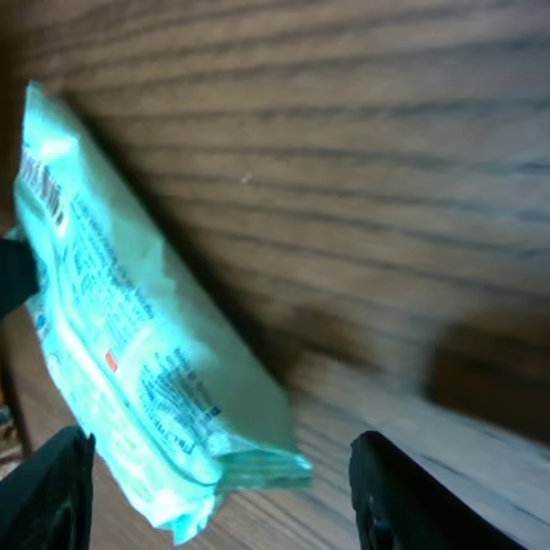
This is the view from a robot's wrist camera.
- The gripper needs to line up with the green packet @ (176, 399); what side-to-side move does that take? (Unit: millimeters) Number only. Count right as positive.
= -14
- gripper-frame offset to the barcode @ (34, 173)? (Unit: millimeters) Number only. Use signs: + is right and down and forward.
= (-59, -38, 71)
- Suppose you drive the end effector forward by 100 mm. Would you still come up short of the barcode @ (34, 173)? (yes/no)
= No.
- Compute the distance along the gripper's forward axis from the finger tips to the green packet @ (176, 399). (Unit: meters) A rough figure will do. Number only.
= 0.02
